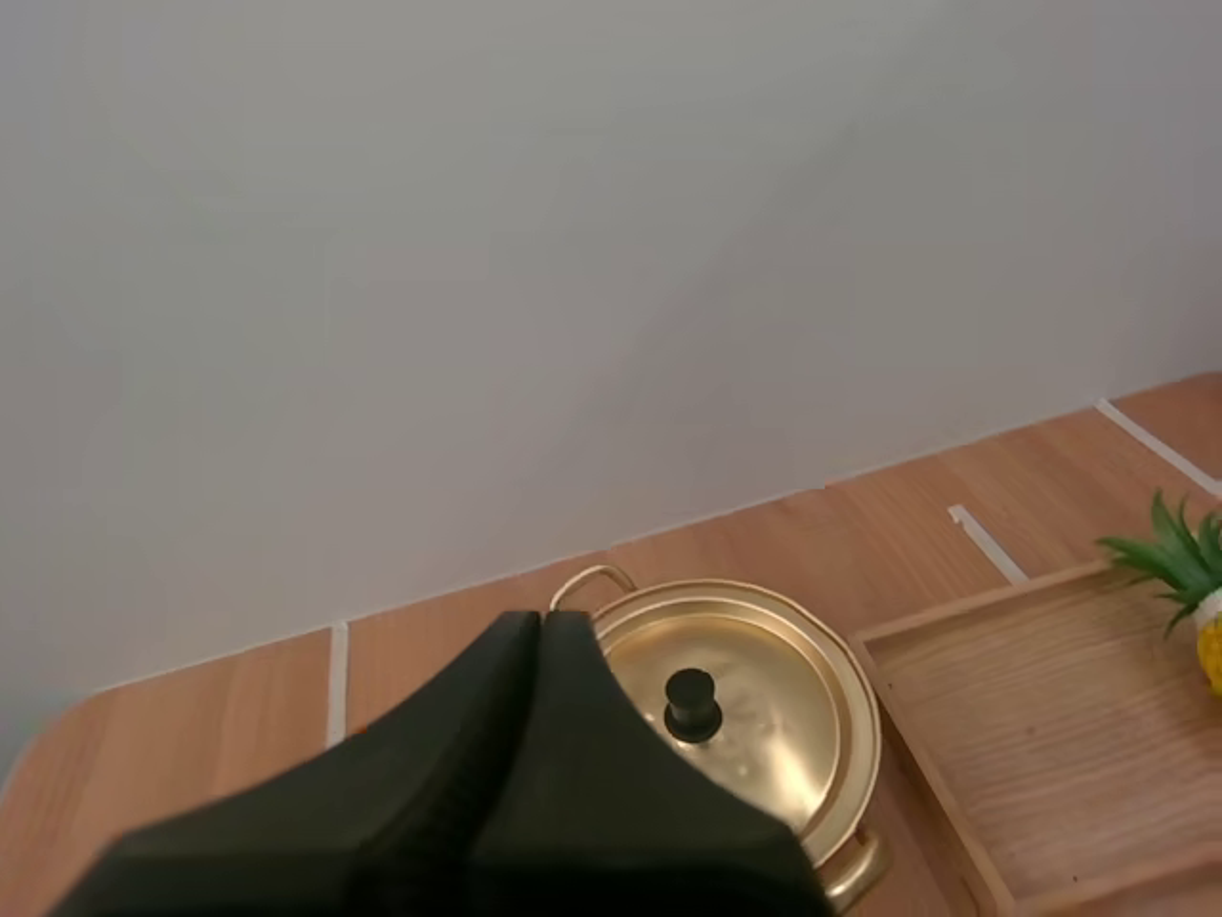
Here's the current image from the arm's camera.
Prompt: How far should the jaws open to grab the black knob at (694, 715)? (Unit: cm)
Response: around 2.4 centimeters

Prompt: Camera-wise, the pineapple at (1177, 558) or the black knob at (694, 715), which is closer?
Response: the black knob

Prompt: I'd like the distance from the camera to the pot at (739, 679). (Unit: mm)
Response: around 375 millimeters

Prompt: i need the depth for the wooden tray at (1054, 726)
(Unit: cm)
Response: around 39.3 centimeters

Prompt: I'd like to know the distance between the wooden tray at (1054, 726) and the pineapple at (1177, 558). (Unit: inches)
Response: around 4.4 inches

